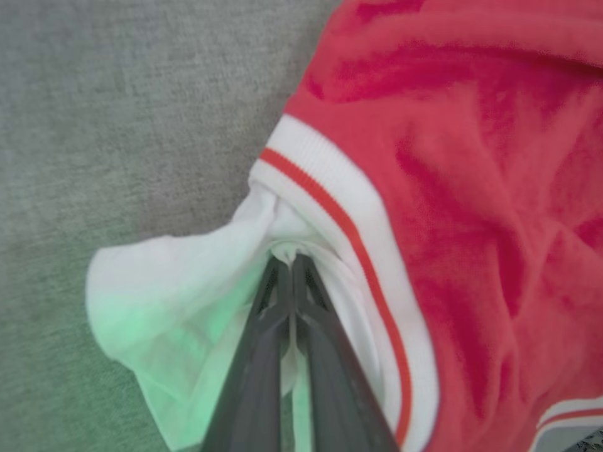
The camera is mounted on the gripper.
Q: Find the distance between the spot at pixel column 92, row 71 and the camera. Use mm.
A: around 94 mm
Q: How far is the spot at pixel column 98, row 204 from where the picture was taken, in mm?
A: around 96 mm
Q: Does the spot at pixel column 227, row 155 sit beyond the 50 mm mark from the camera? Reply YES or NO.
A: YES
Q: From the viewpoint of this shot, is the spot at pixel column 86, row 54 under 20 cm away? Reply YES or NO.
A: YES
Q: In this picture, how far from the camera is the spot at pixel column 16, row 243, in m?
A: around 0.092 m
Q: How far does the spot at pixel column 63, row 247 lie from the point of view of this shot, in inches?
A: around 3.7 in
